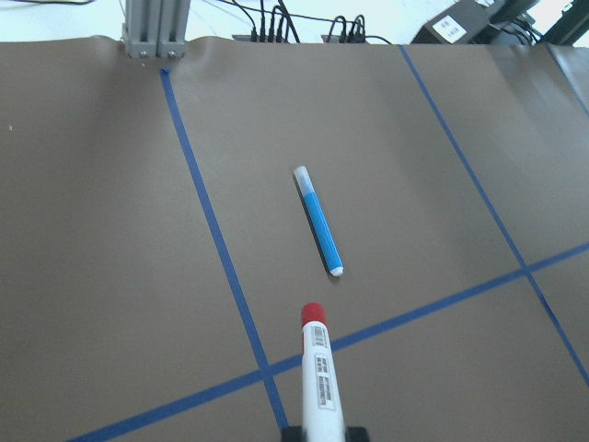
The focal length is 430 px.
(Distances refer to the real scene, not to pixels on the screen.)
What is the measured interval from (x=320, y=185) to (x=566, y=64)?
2.383 feet

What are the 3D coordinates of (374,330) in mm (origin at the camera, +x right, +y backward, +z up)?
(85, -456, -115)

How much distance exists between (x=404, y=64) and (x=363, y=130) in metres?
0.183

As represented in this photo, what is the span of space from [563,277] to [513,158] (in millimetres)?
200

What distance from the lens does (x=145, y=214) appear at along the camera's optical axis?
0.423 metres

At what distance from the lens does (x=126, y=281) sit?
0.388 meters

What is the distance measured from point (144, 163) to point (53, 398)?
232 millimetres

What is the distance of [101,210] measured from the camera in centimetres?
40.9

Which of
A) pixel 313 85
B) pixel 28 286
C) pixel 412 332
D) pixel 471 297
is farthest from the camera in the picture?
pixel 313 85

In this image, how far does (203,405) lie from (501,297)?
387 mm

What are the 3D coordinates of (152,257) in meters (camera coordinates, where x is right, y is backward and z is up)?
(-0.135, -0.406, -0.033)

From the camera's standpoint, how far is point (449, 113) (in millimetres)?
675

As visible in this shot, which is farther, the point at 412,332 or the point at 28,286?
the point at 412,332

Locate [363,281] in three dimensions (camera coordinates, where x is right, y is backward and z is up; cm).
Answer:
(7.7, -47.8, -6.6)

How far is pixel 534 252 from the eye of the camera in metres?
0.602

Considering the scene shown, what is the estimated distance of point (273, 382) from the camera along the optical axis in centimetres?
39.4

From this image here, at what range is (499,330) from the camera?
0.518m

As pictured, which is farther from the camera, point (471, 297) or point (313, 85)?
point (313, 85)

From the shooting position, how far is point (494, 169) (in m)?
0.654

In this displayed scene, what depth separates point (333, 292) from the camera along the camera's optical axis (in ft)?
1.503

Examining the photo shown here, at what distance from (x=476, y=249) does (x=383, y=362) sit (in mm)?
220

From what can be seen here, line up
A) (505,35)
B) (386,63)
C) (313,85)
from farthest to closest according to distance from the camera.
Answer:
(505,35), (386,63), (313,85)

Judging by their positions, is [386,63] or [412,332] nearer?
[412,332]
